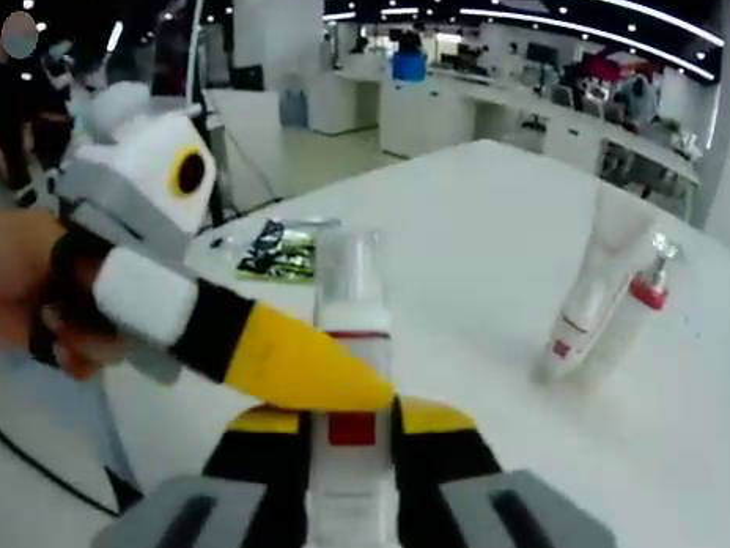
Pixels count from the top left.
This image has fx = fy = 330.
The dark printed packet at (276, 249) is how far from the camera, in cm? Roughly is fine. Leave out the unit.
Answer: 44
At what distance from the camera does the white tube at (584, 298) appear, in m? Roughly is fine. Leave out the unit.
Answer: 0.22
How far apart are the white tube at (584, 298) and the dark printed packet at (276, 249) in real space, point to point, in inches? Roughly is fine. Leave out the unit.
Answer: 15
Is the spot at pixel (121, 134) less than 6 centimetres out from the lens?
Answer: Nope.
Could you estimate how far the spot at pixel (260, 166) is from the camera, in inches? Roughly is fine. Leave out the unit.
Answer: 76
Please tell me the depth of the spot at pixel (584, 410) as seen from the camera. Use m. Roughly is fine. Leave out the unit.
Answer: 0.25
